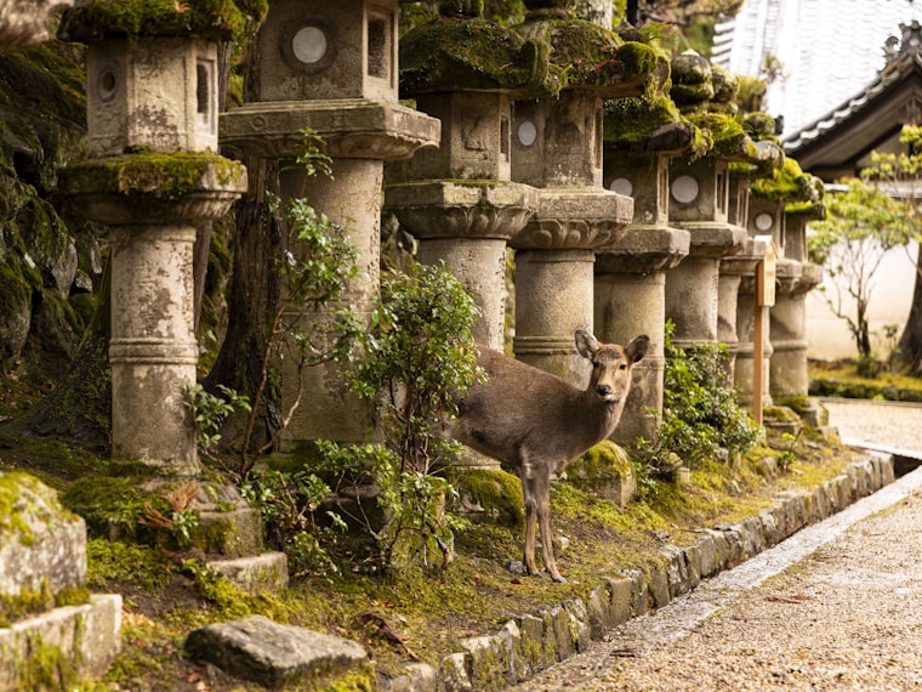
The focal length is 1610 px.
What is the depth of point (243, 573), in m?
7.38
